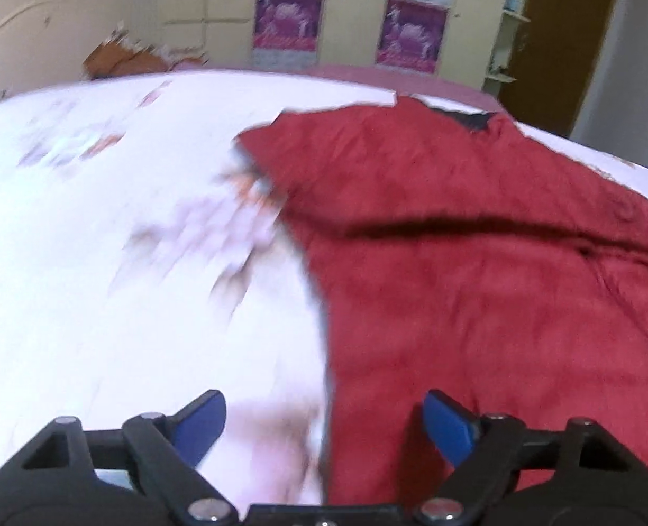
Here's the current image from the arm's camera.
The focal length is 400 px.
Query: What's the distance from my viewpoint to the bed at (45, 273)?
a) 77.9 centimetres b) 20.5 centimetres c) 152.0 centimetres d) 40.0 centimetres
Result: b)
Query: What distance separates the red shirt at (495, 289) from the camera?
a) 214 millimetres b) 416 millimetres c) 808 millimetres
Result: a)
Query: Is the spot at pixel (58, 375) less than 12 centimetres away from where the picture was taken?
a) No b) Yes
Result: a)
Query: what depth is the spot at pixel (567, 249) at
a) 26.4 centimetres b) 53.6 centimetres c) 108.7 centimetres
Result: a)
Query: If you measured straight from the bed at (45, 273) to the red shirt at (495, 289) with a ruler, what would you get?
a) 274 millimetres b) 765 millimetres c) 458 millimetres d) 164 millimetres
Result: a)
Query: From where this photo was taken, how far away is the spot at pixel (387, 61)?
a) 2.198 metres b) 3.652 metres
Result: a)
